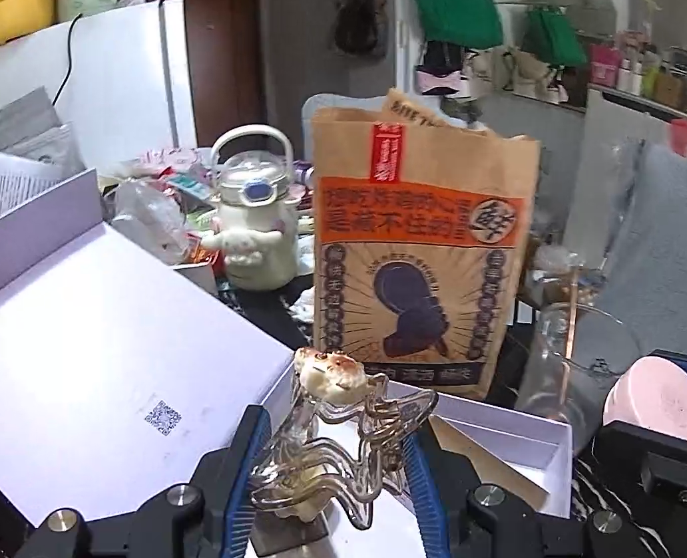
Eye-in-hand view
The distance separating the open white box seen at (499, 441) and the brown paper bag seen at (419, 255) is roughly 15.2 cm.
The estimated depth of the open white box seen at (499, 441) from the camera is 27.4 cm.
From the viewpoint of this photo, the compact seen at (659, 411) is 10.2 cm away.
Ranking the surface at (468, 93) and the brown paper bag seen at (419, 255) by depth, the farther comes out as the surface at (468, 93).
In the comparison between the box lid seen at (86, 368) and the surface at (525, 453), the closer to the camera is the box lid seen at (86, 368).
